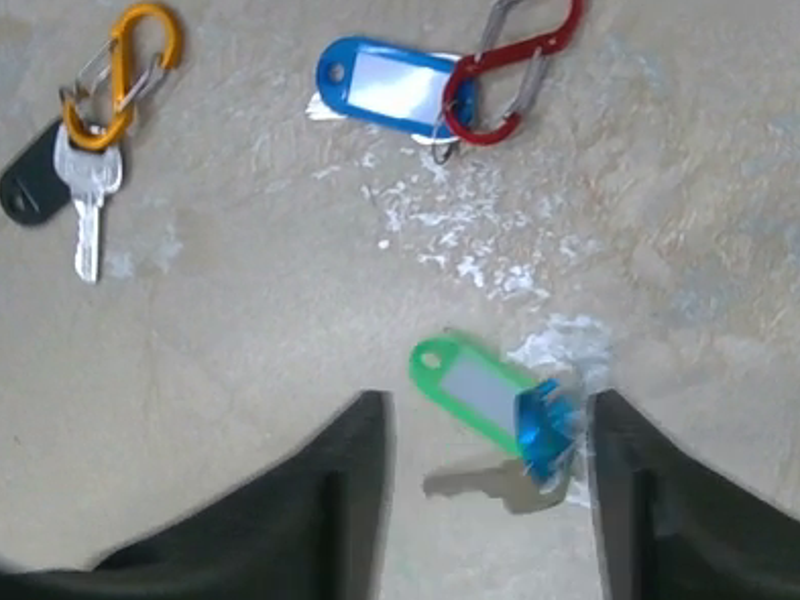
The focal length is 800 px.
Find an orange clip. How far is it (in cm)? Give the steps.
Position in the image: (119, 53)
Edge pixels: (72, 140), (171, 11)
Size in pixels = √((171 - 72)² + (140 - 11)²) = 163 px
Real size ≈ 5.3 cm
Distance = focal length · real size / size in pixels = 800 · 5.3 / 163 = 26.0 cm
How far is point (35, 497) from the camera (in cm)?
30.2
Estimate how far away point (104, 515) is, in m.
0.293
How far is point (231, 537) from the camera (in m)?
0.081
